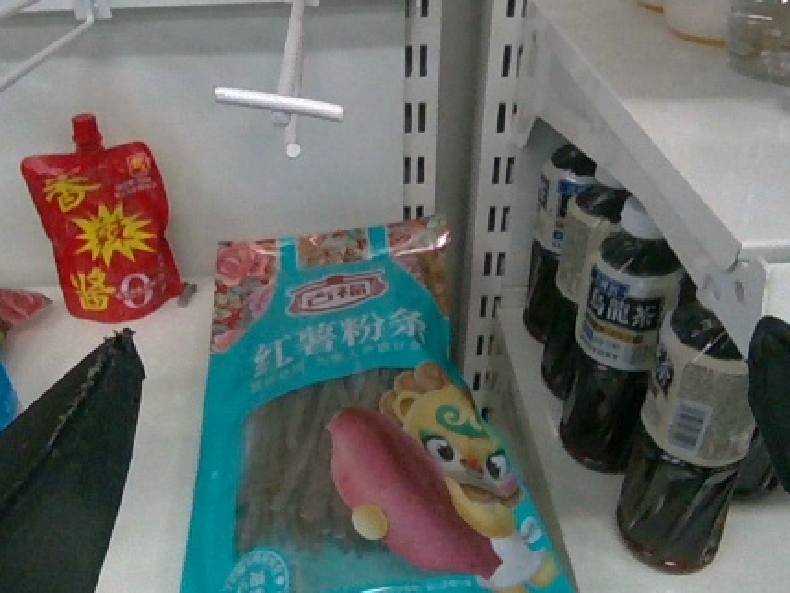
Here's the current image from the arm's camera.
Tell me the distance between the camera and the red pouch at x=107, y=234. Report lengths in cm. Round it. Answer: 57 centimetres
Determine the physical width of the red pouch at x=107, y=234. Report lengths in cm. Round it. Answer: 9 centimetres
